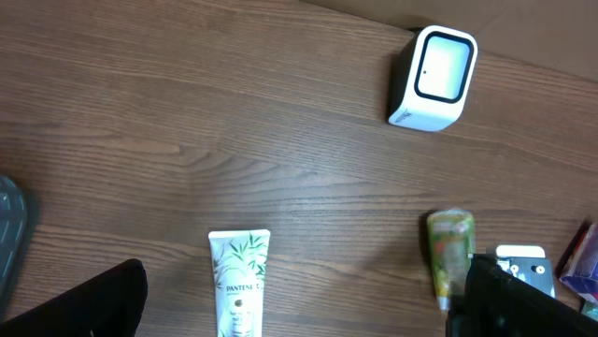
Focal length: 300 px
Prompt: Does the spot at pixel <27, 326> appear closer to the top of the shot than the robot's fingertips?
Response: No.

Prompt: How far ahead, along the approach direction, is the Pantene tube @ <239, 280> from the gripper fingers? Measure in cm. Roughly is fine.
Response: 20 cm.

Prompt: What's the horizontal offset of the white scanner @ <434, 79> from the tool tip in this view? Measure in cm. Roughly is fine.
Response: Right: 18 cm.

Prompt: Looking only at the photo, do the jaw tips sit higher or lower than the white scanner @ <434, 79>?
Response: Lower.

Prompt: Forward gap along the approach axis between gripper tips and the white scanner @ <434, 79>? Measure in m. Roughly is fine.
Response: 0.34 m.

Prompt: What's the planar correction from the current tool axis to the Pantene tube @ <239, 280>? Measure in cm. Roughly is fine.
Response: Left: 7 cm; down: 21 cm.

